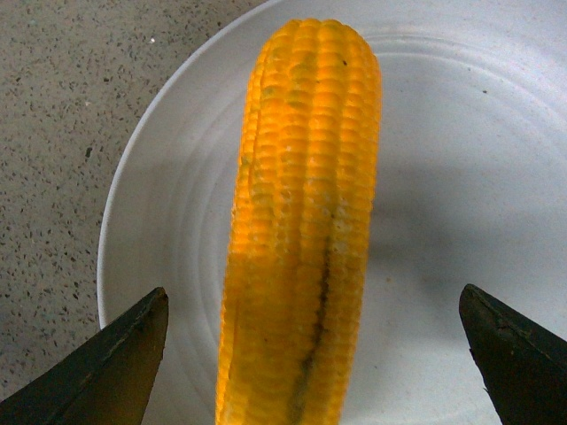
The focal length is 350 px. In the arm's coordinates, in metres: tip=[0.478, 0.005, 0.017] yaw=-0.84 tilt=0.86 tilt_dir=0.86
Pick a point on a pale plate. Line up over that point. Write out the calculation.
Pale plate: pixel (444, 178)
Where the gripper would land: (311, 295)
Gap right in the image ≈ 0.053 m
Gap up in the image ≈ 0.052 m
Image right, in the arm's axes = (cos(yaw), sin(yaw)) = (cos(-0.84), sin(-0.84)) = (0.667, -0.745)
Image up, in the arm's axes = (-sin(yaw), cos(yaw)) = (0.745, 0.667)
Move = gap right × image right + gap up × image up = 0.053 × (0.667, -0.745) + 0.052 × (0.745, 0.667) = (0.074, -0.005) m
New position = tip + move = (0.478, 0.005) + (0.074, -0.005) = (0.552, 0.000) m
Length of the move = √(0.074² + (-0.005)²) = 0.074 m
Lined up already (within 0.02 m)? 0.074 ≥ 0.02, so no
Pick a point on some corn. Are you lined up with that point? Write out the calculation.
Corn: pixel (306, 229)
Where the gripper would land: (311, 295)
Gap right in the image ≈ -0.001 m
Gap up in the image ≈ 0.018 m
Image right, in the arm's axes = (cos(yaw), sin(yaw)) = (cos(-0.84), sin(-0.84)) = (0.667, -0.745)
Image up, in the arm's axes = (-sin(yaw), cos(yaw)) = (0.745, 0.667)
Move = gap right × image right + gap up × image up = -0.001 × (0.667, -0.745) + 0.018 × (0.745, 0.667) = (0.013, 0.013) m
New position = tip + move = (0.478, 0.005) + (0.013, 0.013) = (0.491, 0.018) m
Length of the move = √(0.013² + 0.013²) = 0.018 m
Lined up (within 0.02 m)? 0.018 < 0.02, so yes
